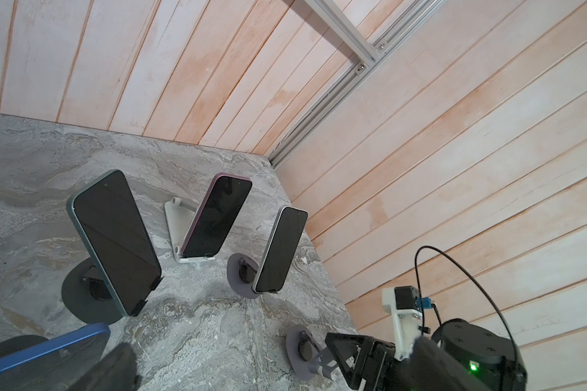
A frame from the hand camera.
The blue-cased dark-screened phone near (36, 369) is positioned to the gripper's left.
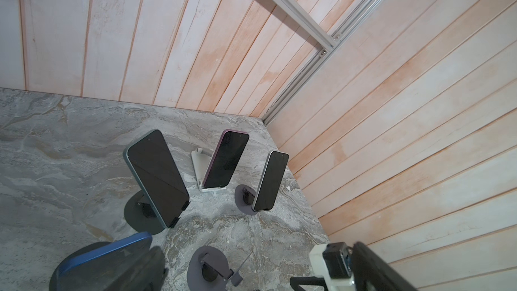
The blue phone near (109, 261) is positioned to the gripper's left.
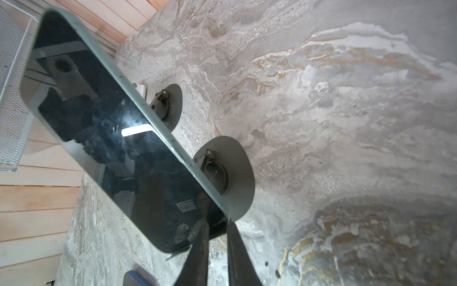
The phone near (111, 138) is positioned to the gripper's left.
